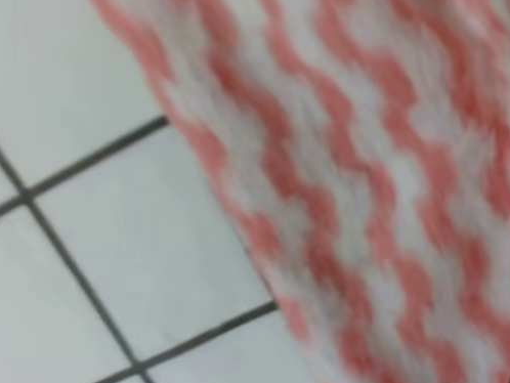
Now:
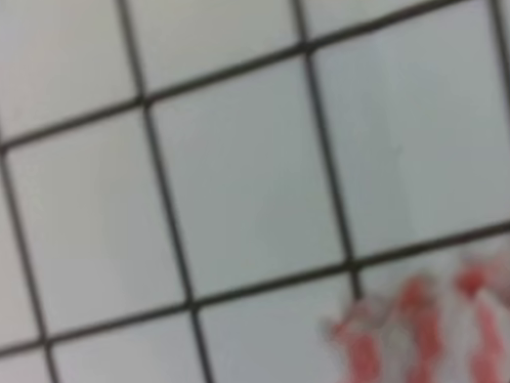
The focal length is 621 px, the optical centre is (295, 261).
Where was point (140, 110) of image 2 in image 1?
out of view
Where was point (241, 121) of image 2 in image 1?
out of view
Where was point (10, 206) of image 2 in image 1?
out of view
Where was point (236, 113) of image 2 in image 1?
out of view
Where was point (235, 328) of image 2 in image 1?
out of view
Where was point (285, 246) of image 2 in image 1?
out of view
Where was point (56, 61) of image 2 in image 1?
out of view
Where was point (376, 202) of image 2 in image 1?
out of view
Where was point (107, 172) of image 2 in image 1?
out of view
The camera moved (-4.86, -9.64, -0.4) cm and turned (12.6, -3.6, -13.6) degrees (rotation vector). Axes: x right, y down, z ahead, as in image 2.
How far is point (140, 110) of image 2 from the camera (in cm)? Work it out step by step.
Match in image 1: out of view, so can't triangulate
Depth by eye ≈ 14.7 cm
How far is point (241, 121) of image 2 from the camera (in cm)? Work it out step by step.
Match in image 1: out of view, so can't triangulate
Depth by eye ≈ 14.2 cm
